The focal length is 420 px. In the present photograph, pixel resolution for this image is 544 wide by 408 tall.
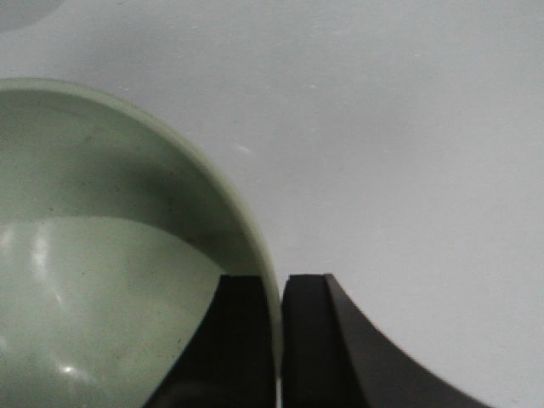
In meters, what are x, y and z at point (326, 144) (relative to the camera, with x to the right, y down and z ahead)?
(0.031, -0.027, 0.226)

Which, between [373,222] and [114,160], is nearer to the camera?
[114,160]

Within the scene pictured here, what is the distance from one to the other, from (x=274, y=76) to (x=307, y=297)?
150 mm

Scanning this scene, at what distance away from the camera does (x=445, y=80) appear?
221mm

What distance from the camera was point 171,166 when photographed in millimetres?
147

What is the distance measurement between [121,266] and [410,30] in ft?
0.600

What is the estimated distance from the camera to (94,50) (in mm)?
231

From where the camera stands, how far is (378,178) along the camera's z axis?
0.737ft

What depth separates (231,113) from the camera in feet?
0.746

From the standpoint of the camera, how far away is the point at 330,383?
0.258 feet

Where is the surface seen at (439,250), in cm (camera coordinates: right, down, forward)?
(9.1, 3.0, 22.4)

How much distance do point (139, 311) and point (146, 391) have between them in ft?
0.090

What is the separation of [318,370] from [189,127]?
171 millimetres

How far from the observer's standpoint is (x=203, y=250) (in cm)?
15.7

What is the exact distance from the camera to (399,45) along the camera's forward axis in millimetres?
221

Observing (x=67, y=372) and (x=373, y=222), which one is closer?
(x=67, y=372)

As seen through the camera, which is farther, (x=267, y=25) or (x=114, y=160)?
(x=267, y=25)

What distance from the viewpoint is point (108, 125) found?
138 mm

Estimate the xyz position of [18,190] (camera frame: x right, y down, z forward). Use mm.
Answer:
(-88, -1, 148)

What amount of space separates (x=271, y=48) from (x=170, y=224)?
11.9 centimetres

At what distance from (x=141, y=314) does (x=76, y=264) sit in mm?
30
